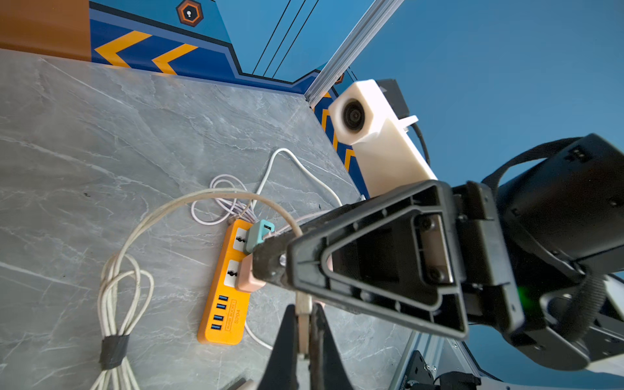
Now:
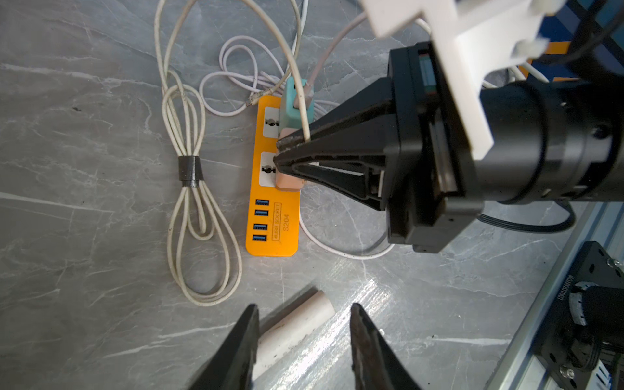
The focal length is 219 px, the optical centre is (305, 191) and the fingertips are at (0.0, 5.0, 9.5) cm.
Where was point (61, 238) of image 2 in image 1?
[28, 309]
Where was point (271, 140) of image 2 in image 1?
[238, 252]
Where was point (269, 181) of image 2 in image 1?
[231, 282]
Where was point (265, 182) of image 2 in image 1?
[228, 282]
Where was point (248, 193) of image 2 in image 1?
[213, 288]
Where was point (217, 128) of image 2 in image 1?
[196, 232]
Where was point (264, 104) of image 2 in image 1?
[237, 225]
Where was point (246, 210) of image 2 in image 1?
[207, 303]
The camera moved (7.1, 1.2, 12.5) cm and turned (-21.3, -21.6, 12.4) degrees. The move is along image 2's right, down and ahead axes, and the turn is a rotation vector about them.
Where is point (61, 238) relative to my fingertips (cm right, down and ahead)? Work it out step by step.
In image 1: (28, 309)
Lens distortion: small
Without the rotation = (28, 309) rotated by (21.3, 21.6, -12.4) degrees = (207, 230)
Parallax in x = 207 - 61 = 146 px
Pixels from centre = 207 - 305 = -98 px
Depth = (focal length * move right - pixels from centre * move ahead) / parallax = (219 * 7.1 - (-98) * 12.5) / 146 = (1554.9 - (-1225)) / 146 = 2779.9 / 146 = 19.0 cm
Right of the camera ~ -21.2 cm
Down from the camera ~ 3.9 cm
Offset = (right, down, depth) - fingertips = (-21.2, 3.9, 19.0) - (0.0, 5.0, 9.5) = (-21.2, -1.1, 9.5) cm
Between the fingers? no
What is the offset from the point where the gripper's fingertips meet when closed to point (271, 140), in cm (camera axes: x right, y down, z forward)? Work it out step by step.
In image 1: (238, 252)
Lens distortion: small
Without the rotation = (238, 252) rotated by (21.3, 21.6, -12.4) degrees = (329, 171)
Parallax in x = 329 - 271 = 58 px
Pixels from centre = 329 - 305 = 24 px
Depth = (focal length * move right - pixels from centre * move ahead) / parallax = (219 * 7.1 - 24 * 12.5) / 58 = (1554.9 - 300) / 58 = 1254.9 / 58 = 21.6 cm
Right of the camera ~ -3.3 cm
Down from the camera ~ -4.7 cm
Offset = (right, down, depth) - fingertips = (-3.3, -4.7, 21.6) - (0.0, 5.0, 9.5) = (-3.3, -9.7, 12.1) cm
Between the fingers? no
